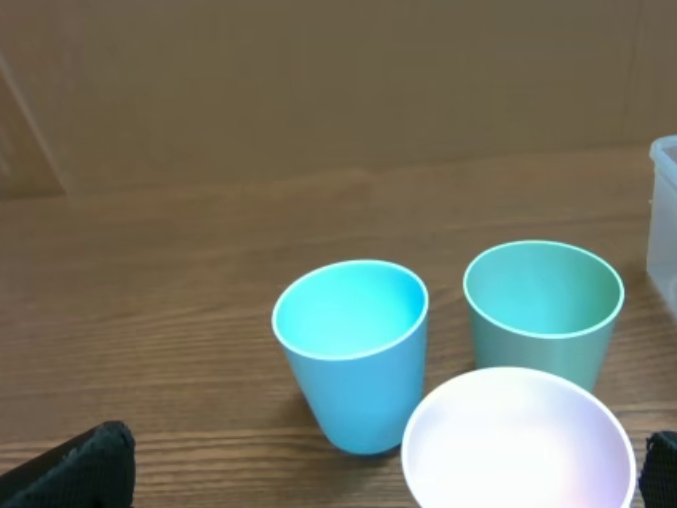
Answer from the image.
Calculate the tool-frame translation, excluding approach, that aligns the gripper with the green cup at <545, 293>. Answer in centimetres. You'd move 8.6 centimetres to the right and 7.1 centimetres down.
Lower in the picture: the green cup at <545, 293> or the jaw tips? The jaw tips are lower in the picture.
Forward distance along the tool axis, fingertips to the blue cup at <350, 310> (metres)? About 0.179 metres.
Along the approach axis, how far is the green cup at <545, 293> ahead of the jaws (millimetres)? It's 186 millimetres.
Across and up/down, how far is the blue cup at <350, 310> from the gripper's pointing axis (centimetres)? Aligning the claw with the blue cup at <350, 310> in the end effector's frame takes 2.4 centimetres to the left and 7.8 centimetres down.
